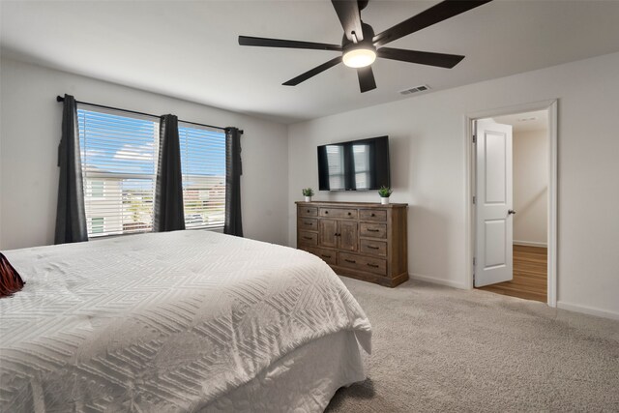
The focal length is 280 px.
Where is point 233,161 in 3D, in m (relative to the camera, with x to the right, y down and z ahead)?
(-1.15, -0.69, 4.27)

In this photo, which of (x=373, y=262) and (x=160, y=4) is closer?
(x=160, y=4)

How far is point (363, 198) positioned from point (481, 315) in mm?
2122

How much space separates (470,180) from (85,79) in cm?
440

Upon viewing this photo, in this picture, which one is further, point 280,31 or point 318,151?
point 318,151

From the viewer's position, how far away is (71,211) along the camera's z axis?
285 centimetres

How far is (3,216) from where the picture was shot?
2.59 meters

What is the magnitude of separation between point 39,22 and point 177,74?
1.08 metres

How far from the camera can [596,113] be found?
2.61m

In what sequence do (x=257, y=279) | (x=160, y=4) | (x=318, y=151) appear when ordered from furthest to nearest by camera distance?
1. (x=318, y=151)
2. (x=160, y=4)
3. (x=257, y=279)

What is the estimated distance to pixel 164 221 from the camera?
352 centimetres

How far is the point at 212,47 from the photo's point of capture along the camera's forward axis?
2402mm

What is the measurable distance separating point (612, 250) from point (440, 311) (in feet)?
5.31

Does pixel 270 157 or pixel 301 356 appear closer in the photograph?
pixel 301 356

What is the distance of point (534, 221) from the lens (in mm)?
6016

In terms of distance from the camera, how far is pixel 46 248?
1.99 m

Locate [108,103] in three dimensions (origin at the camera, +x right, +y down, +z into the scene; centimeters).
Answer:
(-224, -116, 316)

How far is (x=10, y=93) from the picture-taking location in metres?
2.60

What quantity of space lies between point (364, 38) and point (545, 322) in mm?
2795

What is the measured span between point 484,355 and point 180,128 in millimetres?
4076

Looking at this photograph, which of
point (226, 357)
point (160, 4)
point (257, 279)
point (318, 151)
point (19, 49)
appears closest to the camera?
point (226, 357)

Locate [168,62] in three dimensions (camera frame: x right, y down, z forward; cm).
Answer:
(-133, -136, 267)

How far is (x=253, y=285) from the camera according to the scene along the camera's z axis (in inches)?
49.4
